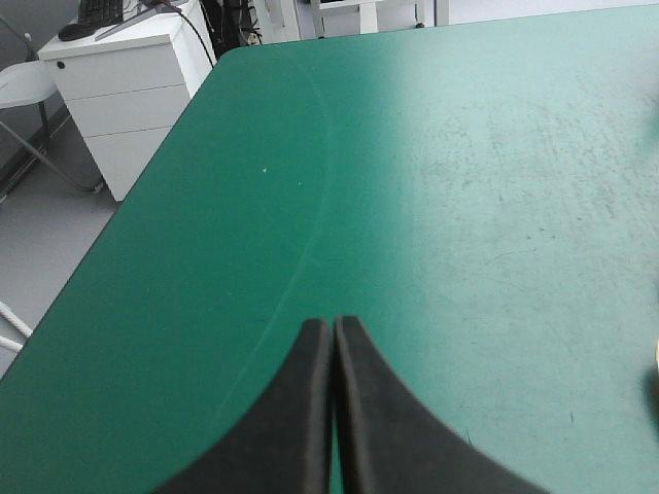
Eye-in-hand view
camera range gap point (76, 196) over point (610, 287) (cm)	169
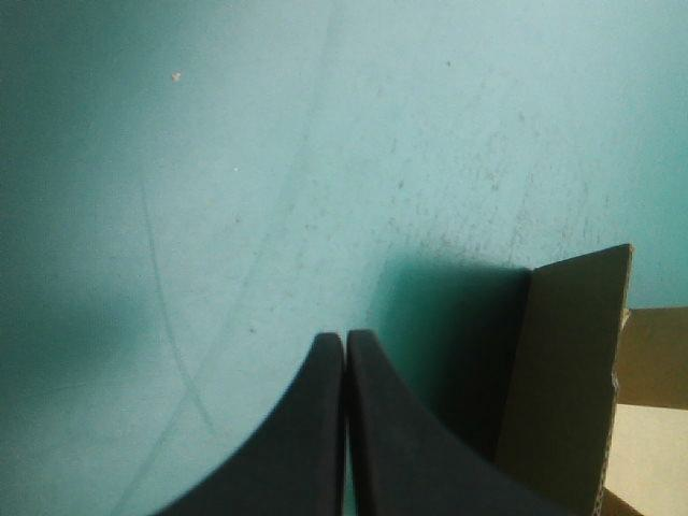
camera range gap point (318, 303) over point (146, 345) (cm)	4
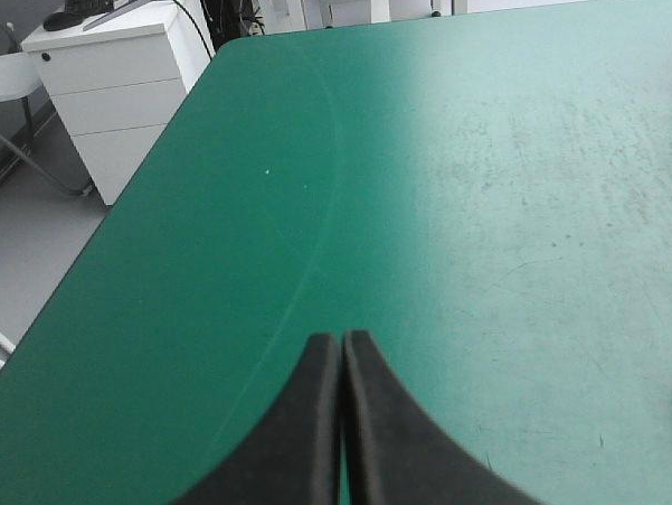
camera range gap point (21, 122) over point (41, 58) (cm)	85
